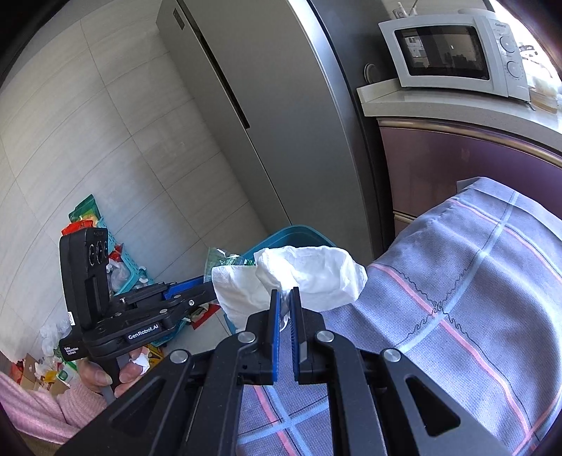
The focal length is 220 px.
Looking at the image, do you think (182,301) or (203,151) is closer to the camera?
(182,301)

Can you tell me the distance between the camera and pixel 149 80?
2.610 feet

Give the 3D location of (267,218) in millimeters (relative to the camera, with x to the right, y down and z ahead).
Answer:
(-97, -158, 1397)

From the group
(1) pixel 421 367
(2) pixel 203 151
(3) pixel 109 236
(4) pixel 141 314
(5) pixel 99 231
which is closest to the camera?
(1) pixel 421 367

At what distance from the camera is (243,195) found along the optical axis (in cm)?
139.4

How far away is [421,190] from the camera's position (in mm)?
514

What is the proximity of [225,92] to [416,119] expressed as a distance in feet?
2.447

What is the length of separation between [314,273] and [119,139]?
1316 millimetres

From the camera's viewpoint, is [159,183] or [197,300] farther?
[159,183]

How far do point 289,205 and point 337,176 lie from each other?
42.2 cm

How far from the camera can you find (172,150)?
1047 millimetres

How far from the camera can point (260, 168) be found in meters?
0.999

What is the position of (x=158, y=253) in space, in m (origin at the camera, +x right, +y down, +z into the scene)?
(-0.781, 0.068, 1.203)

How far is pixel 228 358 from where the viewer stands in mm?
66

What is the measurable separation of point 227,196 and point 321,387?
1.324 meters

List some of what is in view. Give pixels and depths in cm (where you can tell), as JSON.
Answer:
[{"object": "purple plaid cloth", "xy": [474, 281]}, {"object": "crumpled white tissue", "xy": [309, 270], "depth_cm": 14.4}, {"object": "teal basket", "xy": [116, 260], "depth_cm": 86.6}]

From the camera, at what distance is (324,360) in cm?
7.0

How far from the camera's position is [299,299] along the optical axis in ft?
0.351
